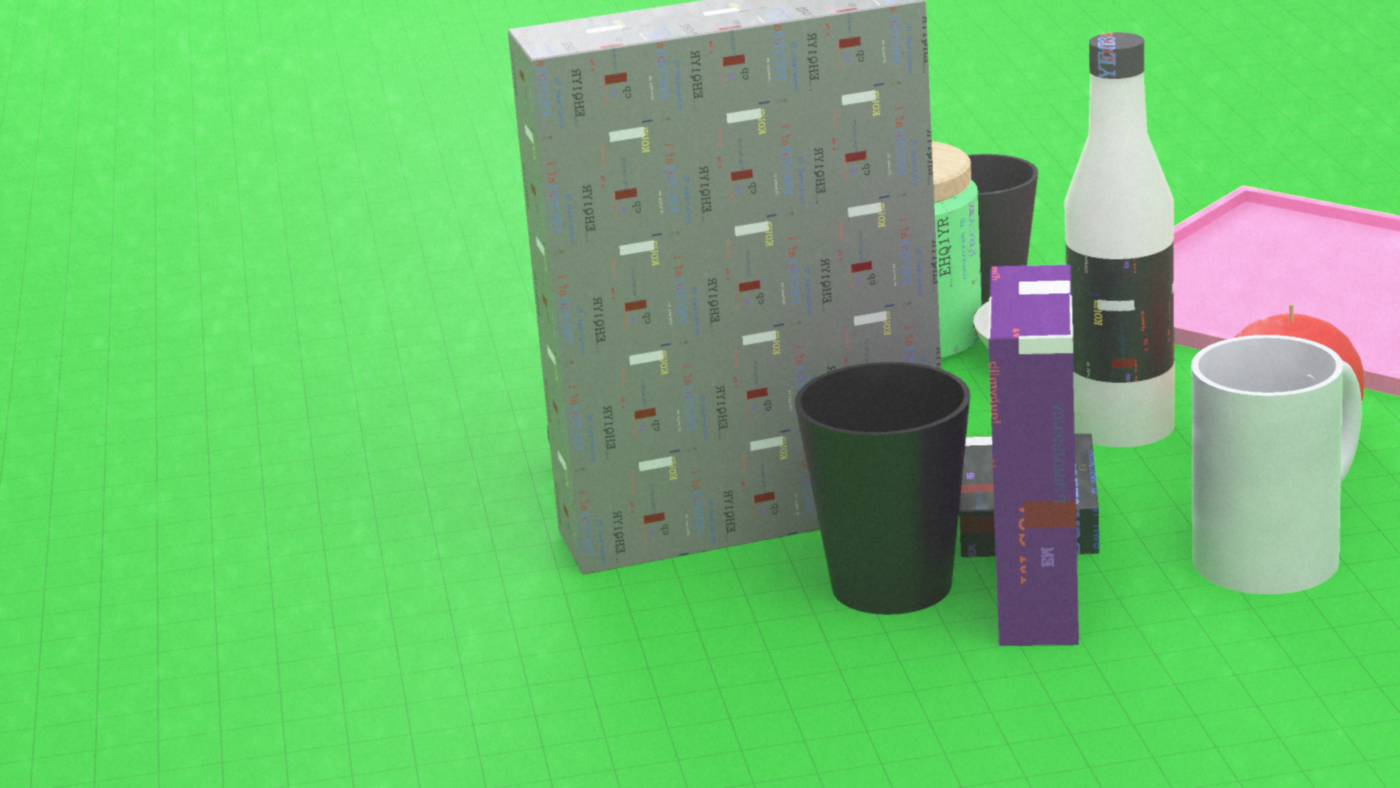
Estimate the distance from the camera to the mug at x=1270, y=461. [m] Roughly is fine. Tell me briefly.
About 1.5 m from the camera.
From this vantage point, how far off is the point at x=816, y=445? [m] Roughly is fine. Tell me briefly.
It's about 1.5 m away.
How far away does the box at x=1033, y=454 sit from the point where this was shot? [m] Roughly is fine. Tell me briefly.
Close to 1.4 m.
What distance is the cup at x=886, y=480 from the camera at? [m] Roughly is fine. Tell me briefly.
1.5 m from the camera.
